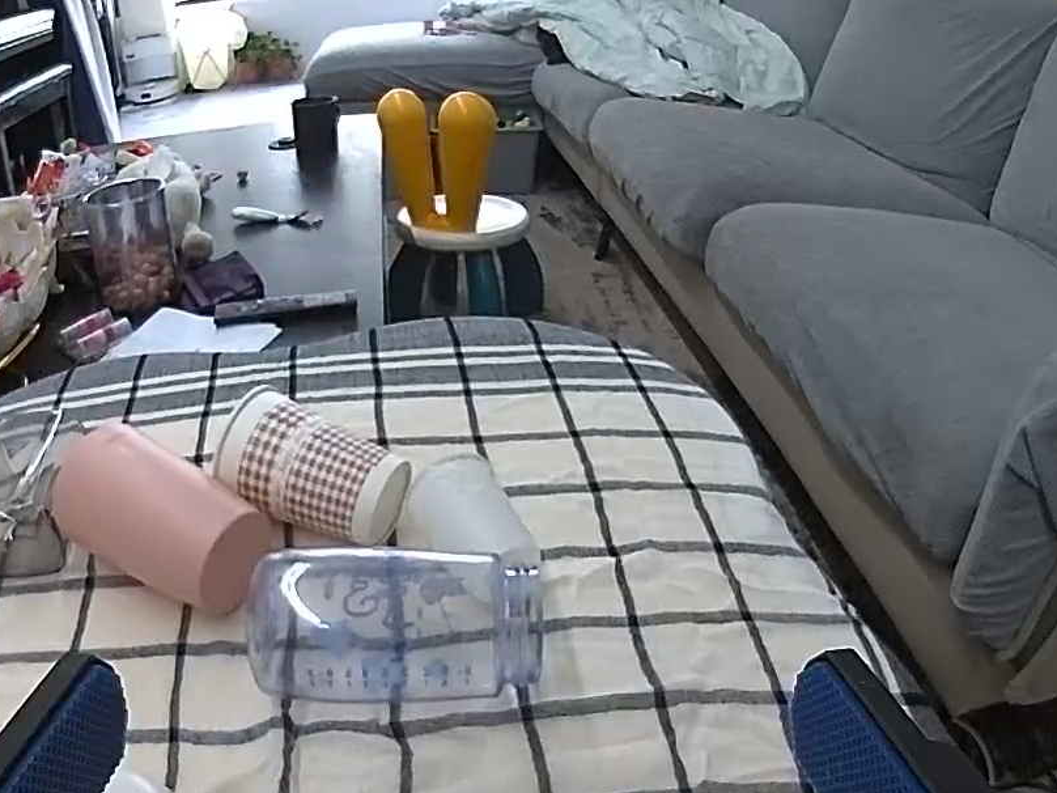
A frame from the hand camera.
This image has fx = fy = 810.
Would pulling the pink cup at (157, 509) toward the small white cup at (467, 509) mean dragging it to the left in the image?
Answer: no
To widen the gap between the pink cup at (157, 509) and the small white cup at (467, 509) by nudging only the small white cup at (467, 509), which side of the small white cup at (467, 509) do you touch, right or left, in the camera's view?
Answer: left
